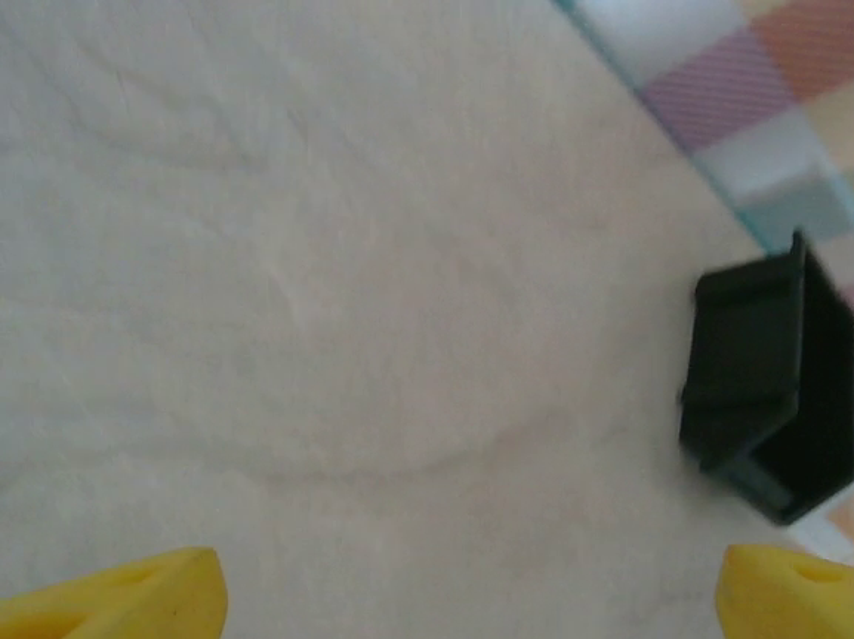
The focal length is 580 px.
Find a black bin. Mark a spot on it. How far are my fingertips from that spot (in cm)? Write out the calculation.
Where the fingertips would meet: pixel (470, 576), depth ≈ 9.3 cm
Black bin: pixel (771, 391), depth ≈ 36.2 cm
Ahead = object depth - fingertip depth = 36.2 - 9.3 = 26.9 cm
Right of the fingertips ≈ 19.1 cm
Down from the fingertips ≈ -1.4 cm
Straight-line distance = sqrt(ahead^2 + right^2 + down^2) = sqrt(26.9^2 + 19.1^2 + (-1.4)^2) = 33.0 cm
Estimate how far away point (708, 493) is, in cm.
42.2
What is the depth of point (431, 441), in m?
0.264
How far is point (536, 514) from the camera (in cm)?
30.1
